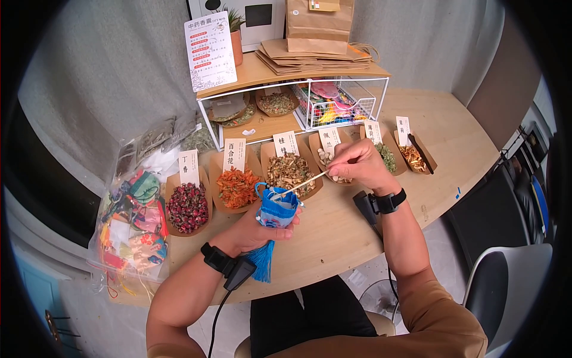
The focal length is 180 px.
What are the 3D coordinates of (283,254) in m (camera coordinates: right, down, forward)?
(0.001, 0.153, 0.343)

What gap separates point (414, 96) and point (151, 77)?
1121mm

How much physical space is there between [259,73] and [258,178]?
0.244 m

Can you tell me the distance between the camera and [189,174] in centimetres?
41.1

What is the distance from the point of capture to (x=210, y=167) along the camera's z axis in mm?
414

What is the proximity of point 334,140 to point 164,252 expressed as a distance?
0.505 m

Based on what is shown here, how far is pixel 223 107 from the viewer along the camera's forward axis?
0.469 m

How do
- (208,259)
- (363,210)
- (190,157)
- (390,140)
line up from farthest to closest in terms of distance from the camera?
(390,140) → (190,157) → (363,210) → (208,259)

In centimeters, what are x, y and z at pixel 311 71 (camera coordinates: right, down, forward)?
(6.2, -23.7, 35.6)

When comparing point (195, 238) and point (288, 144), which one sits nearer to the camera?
point (195, 238)

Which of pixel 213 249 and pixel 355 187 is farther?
pixel 355 187

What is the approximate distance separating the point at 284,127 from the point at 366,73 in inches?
10.81

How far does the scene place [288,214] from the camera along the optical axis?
0.283 m

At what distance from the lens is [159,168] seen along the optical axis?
1.401ft

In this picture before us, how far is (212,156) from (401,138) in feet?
1.838

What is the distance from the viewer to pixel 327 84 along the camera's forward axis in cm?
52.9

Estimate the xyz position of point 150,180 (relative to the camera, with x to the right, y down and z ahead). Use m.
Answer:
(-0.359, 0.007, 0.399)

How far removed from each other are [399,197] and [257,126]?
39.7 centimetres

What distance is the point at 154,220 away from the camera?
348 mm

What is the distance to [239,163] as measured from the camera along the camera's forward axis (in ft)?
1.451

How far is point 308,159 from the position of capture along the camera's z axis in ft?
1.452

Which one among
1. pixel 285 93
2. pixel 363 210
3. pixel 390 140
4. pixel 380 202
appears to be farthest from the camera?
pixel 285 93
